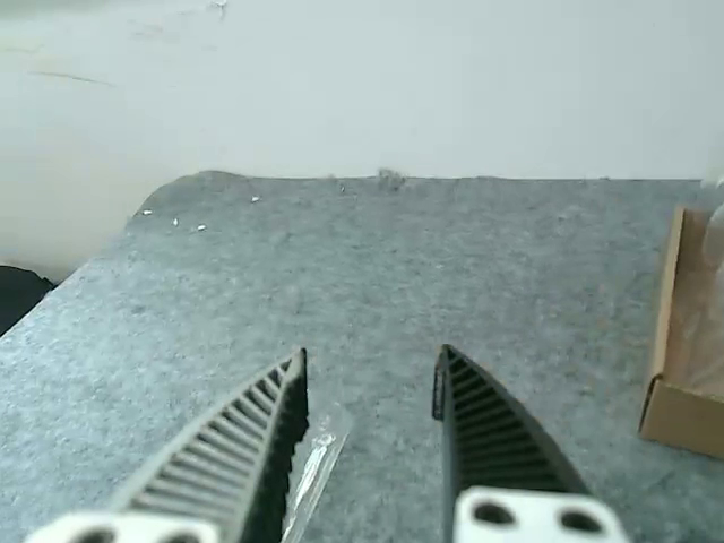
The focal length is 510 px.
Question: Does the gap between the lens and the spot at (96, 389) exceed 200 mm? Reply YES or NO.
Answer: YES.

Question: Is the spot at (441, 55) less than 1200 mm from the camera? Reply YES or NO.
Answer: YES.

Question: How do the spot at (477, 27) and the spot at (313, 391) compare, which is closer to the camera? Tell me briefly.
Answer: I'd say the spot at (313, 391).

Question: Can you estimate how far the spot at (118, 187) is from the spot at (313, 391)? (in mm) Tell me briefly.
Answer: Somewhere around 604 mm.

